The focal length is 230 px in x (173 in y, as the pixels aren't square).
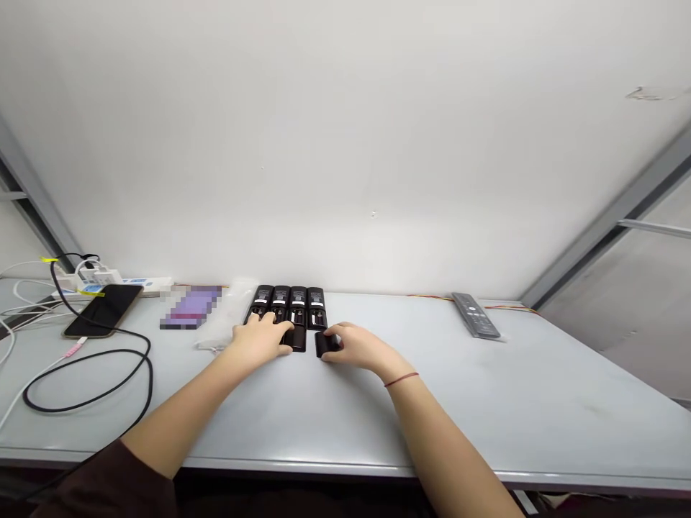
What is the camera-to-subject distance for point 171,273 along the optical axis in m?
0.48

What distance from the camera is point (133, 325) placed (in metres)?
0.36

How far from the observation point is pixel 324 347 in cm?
40.7

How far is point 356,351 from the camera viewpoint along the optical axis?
33.2 centimetres

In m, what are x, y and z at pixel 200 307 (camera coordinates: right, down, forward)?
(-0.311, 0.139, 0.434)

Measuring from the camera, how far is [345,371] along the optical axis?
374 millimetres

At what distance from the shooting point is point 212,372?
24.0 cm

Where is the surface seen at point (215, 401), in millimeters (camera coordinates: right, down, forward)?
(-144, 213, 229)

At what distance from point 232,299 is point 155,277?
0.22m

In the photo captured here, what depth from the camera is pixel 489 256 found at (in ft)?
2.13

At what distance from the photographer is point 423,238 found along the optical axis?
61.6 cm

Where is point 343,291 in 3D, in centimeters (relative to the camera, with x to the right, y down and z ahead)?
(-1.0, 11.4, 61.1)

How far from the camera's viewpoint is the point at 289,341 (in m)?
0.41

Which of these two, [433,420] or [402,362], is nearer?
[433,420]

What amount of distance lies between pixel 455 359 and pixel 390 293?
223 millimetres

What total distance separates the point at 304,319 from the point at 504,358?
14.65 inches

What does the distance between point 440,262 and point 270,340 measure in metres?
0.49

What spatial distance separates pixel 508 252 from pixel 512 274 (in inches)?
3.04

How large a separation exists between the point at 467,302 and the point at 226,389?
570mm
